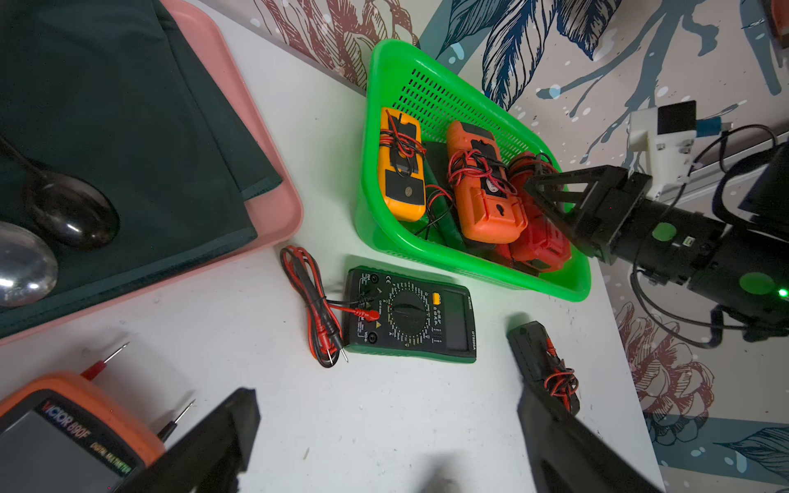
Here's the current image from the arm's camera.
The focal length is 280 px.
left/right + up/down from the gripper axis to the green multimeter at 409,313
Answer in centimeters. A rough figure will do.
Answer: right: 2 / down: 11
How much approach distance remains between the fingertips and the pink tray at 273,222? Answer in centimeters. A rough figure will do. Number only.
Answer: 19
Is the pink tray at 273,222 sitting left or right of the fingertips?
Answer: left
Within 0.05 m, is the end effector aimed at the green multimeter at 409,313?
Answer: no
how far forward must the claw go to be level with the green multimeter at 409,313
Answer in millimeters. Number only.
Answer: 167
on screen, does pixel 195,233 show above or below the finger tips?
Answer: above
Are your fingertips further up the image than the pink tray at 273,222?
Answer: no
